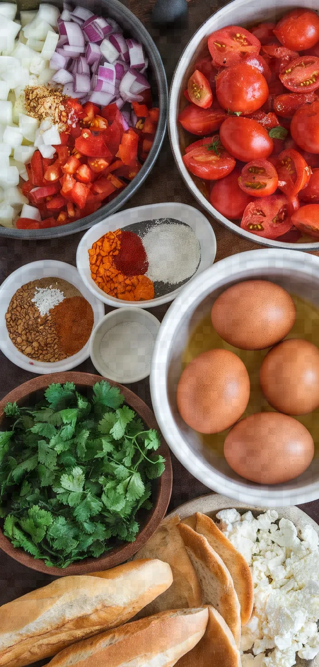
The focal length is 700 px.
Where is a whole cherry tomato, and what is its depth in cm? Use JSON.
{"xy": [245, 138], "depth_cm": 45.2}
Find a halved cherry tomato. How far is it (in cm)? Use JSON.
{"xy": [231, 45], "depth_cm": 45.8}
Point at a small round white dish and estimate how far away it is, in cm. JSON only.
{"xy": [137, 217], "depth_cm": 52.4}
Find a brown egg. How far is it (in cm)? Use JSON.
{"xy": [269, 448], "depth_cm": 42.4}
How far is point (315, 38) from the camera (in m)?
0.462
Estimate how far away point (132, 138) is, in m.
0.491
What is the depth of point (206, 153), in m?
0.468
